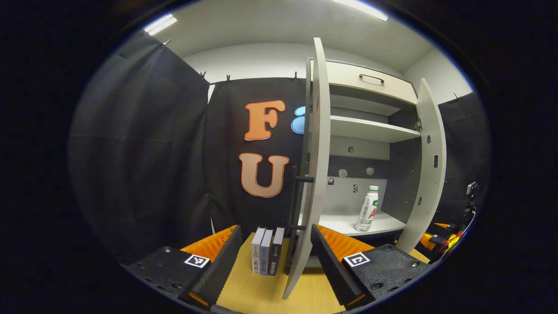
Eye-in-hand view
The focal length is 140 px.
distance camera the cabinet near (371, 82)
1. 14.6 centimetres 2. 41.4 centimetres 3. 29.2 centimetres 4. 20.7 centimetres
2. 41.4 centimetres

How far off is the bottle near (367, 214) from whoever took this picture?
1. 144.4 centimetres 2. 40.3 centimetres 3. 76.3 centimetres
2. 40.3 centimetres

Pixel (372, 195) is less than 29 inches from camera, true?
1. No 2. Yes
2. Yes

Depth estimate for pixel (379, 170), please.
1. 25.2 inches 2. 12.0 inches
1. 25.2 inches

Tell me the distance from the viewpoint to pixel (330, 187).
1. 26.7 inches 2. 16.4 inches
1. 26.7 inches

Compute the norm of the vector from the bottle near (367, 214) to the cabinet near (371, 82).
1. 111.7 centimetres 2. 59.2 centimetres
2. 59.2 centimetres

